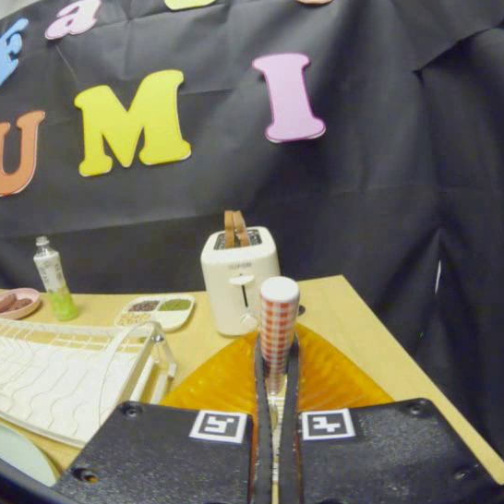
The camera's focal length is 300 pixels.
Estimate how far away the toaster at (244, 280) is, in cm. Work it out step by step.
True span ≈ 11.9 cm
Edge pixels: (205, 287), (280, 274)
Span in pixels = √((280 - 205)² + (287 - 274)²) = 76 px
Distance from the camera = focal length × true span / span in pixels = 300 × 11.9 / 76 = 47.0 cm
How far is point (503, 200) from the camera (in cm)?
51.5
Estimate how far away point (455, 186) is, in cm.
71.4
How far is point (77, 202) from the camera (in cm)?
72.3
